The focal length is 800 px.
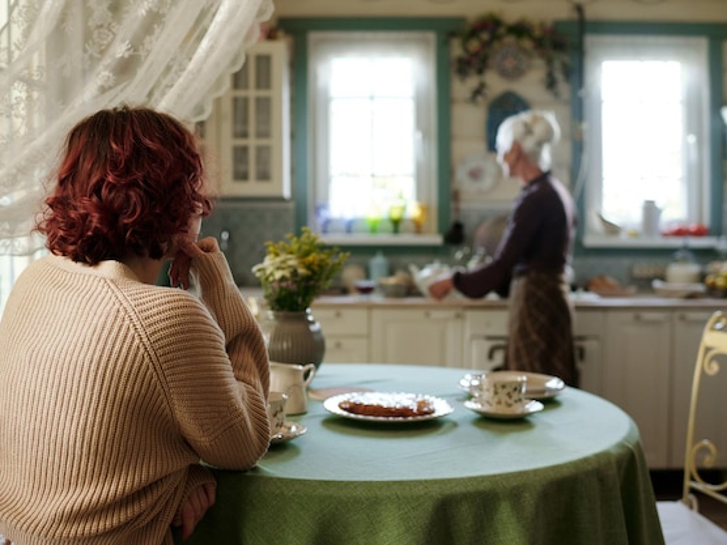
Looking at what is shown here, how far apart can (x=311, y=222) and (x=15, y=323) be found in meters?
3.84

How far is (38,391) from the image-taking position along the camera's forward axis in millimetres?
1210

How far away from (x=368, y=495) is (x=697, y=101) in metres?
4.55

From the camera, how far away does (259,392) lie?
1375 millimetres

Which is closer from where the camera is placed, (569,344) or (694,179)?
(569,344)

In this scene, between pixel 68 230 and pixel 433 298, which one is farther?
pixel 433 298

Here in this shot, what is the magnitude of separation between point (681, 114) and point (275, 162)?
103 inches

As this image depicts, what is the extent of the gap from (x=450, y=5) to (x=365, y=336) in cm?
218

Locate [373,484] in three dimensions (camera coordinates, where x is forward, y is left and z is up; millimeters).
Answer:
(1355, -17, -359)

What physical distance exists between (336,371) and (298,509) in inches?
44.5

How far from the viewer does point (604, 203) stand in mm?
5098

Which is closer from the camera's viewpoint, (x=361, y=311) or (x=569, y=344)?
(x=569, y=344)

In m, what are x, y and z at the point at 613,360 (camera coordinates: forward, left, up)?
(4.30, -1.35, -0.47)

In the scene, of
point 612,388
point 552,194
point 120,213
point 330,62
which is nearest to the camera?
point 120,213

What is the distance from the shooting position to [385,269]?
4953 mm

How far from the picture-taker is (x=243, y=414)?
1.28 m

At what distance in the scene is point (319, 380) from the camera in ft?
7.62

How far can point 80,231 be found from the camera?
1231 mm

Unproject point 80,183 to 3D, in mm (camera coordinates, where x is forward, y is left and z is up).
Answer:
(1241, 438, 138)

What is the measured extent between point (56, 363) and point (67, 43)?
824 mm

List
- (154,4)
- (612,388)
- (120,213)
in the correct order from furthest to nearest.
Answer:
(612,388), (154,4), (120,213)

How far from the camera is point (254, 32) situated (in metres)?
2.23

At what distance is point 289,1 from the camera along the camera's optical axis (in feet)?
16.4
